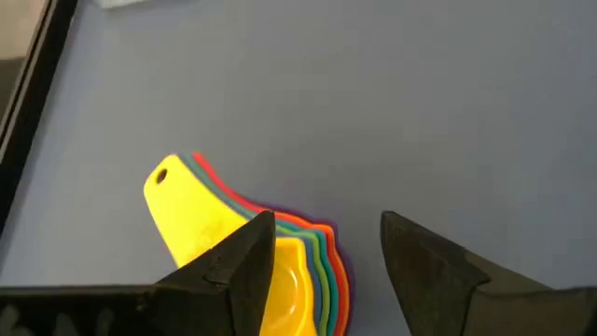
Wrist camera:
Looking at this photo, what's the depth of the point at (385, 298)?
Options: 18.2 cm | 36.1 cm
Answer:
18.2 cm
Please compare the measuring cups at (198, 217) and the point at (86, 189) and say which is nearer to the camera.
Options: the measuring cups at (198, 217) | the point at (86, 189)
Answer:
the measuring cups at (198, 217)
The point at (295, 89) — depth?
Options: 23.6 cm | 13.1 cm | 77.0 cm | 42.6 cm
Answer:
23.6 cm
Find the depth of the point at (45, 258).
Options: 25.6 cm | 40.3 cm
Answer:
25.6 cm
